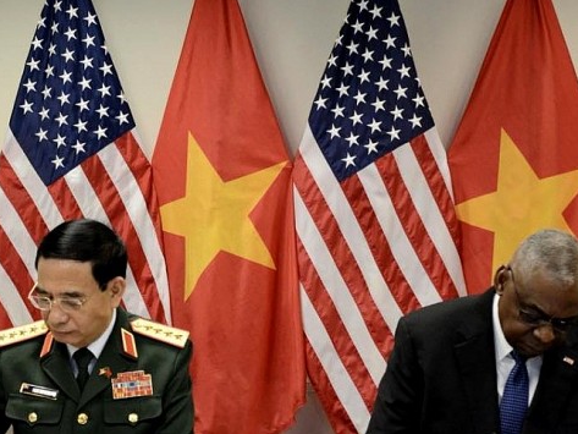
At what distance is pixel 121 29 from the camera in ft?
11.4

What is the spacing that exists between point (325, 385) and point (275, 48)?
1.27 meters

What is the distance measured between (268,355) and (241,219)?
0.50m

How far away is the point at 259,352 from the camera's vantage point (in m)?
3.28

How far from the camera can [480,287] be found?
10.8 feet

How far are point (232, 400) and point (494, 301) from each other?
4.35ft

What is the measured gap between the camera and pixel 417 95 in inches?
131

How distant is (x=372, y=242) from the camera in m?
3.30

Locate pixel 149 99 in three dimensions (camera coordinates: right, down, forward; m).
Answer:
(-0.53, -0.44, 3.47)

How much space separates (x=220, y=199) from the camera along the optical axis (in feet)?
10.9

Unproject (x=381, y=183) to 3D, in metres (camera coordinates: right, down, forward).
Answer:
(0.33, -0.12, 3.31)

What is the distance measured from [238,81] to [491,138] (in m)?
0.93

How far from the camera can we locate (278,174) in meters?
3.34

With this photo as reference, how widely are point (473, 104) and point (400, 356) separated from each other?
1.37 m

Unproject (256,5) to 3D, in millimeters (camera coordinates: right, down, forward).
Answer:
(-124, -793, 3468)

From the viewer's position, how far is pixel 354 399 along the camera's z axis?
328 centimetres

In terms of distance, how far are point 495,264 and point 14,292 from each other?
1.72m

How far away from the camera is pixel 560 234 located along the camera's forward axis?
203 cm
